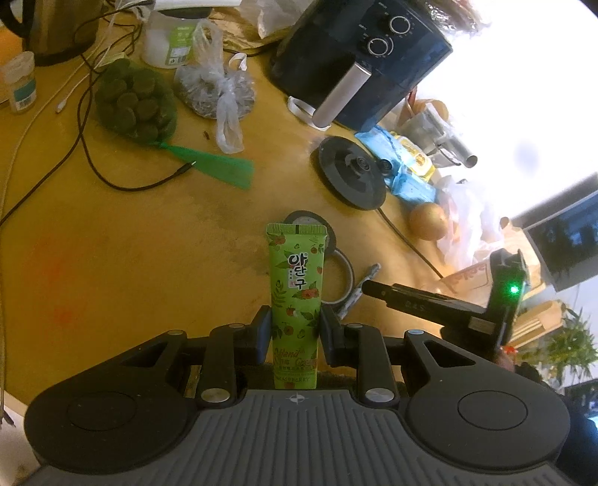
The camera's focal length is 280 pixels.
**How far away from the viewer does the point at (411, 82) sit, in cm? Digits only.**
40.5

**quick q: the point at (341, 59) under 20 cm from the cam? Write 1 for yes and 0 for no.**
0

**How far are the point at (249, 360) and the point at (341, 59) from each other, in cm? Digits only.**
46.4

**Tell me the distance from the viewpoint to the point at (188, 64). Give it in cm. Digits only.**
33.4

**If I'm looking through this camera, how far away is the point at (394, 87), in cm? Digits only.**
41.7

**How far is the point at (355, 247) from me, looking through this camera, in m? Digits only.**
0.417

